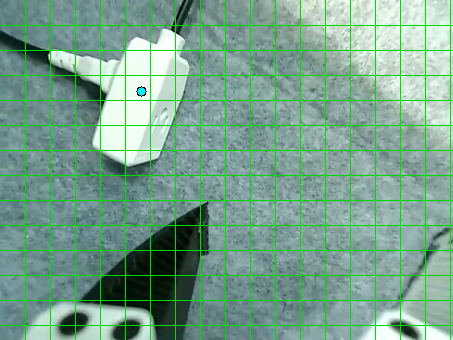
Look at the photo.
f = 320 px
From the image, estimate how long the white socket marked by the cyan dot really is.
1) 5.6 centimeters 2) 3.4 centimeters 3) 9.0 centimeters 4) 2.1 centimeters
1)
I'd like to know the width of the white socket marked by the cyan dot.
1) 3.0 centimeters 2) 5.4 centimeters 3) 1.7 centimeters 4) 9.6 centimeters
1)
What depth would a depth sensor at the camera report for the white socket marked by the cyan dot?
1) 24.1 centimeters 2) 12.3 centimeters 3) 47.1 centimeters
2)
